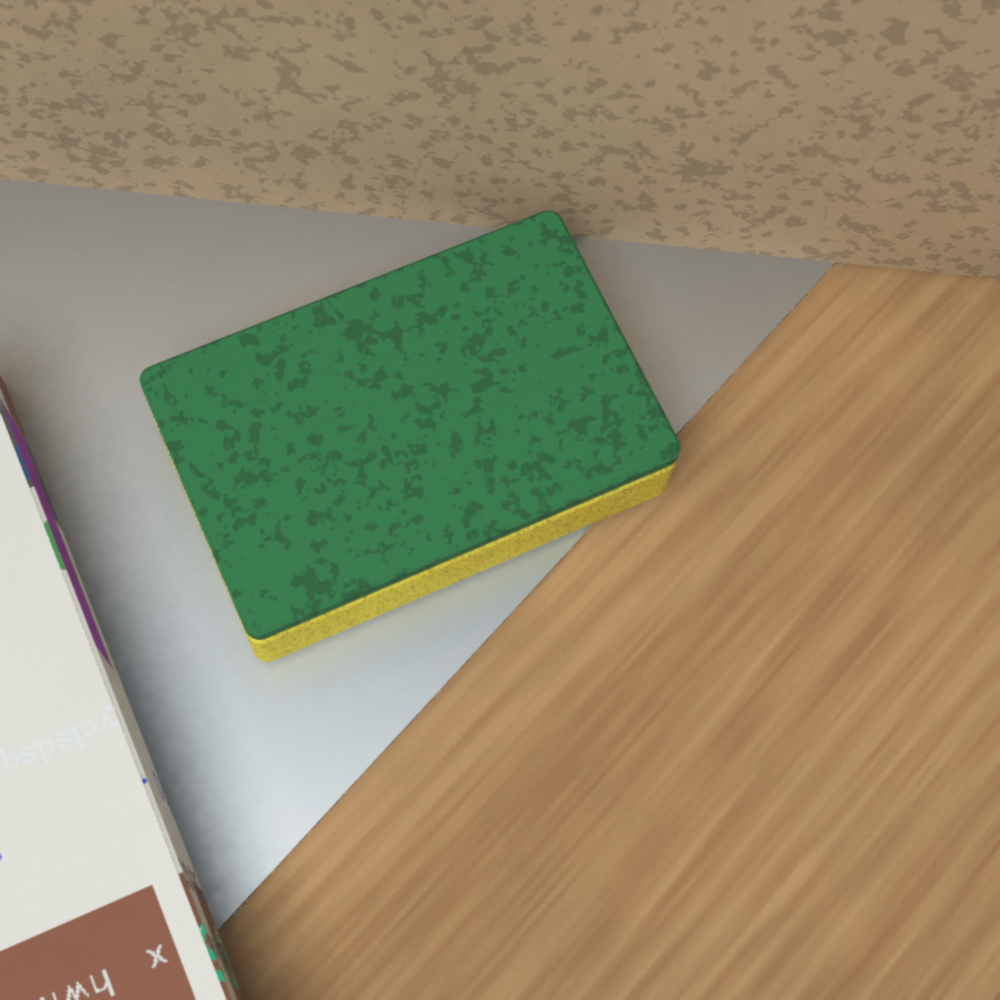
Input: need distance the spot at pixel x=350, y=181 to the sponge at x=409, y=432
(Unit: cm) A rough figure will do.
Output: ~7 centimeters
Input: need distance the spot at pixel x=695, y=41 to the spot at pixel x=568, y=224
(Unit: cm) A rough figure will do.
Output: ~9 centimeters
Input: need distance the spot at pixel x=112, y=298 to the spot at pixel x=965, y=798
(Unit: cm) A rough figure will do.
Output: ~24 centimeters
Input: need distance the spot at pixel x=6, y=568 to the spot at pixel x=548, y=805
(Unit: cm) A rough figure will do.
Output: ~13 centimeters
